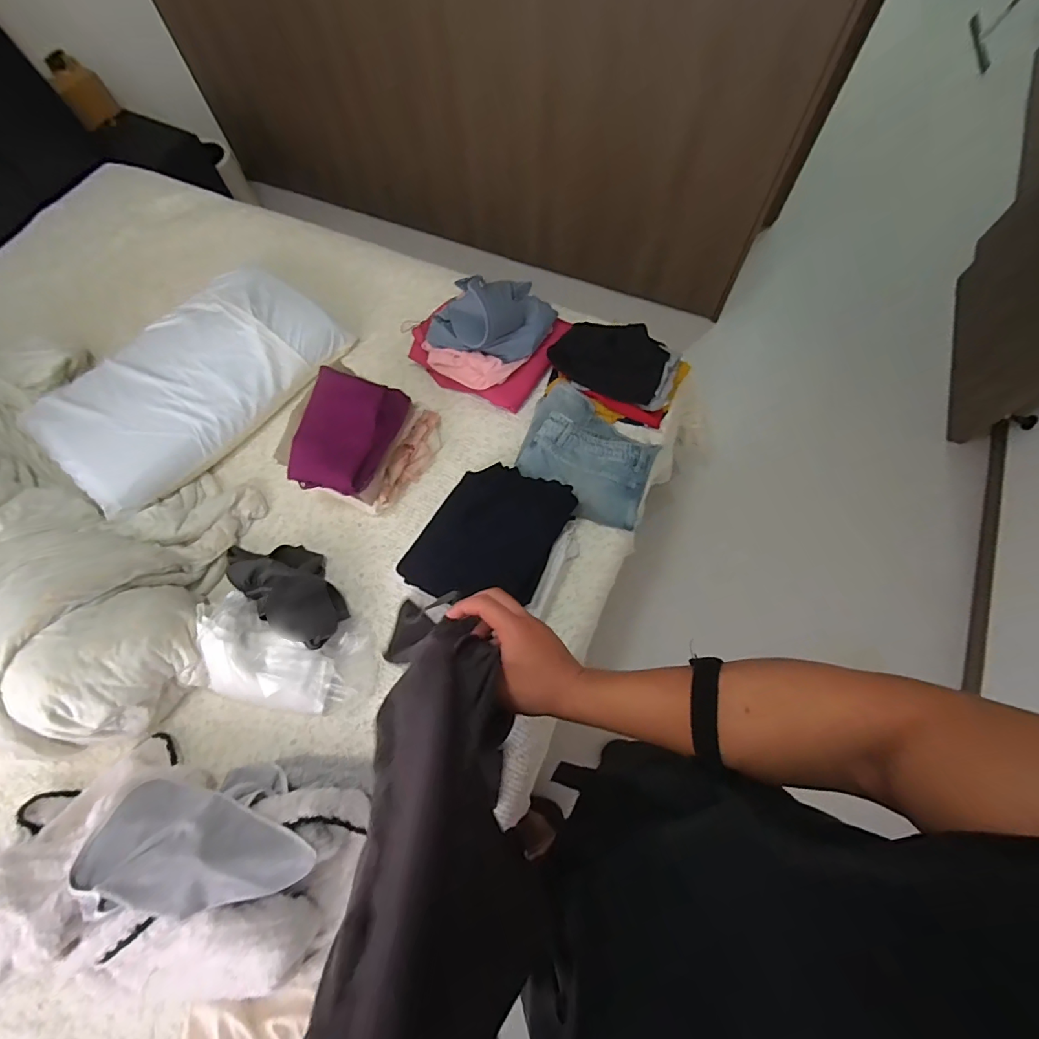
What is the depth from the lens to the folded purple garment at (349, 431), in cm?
95.3
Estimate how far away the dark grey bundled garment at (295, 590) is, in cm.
93.9
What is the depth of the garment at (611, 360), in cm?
108.4
